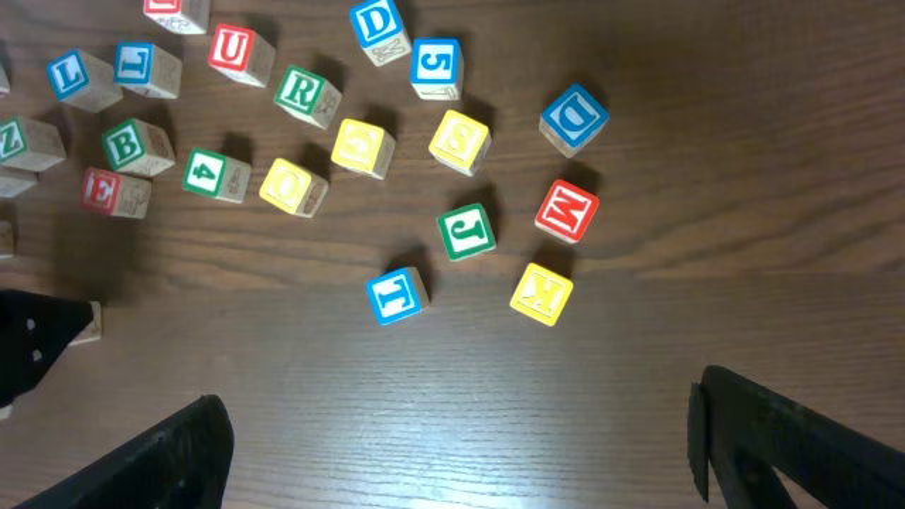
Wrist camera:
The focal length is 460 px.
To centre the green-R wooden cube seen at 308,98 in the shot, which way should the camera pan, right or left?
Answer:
left
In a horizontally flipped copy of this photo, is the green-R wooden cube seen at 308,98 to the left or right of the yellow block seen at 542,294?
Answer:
right
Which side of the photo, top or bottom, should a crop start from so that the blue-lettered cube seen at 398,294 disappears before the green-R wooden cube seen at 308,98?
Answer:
bottom
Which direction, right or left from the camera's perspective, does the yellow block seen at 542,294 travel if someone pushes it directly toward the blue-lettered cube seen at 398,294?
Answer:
left
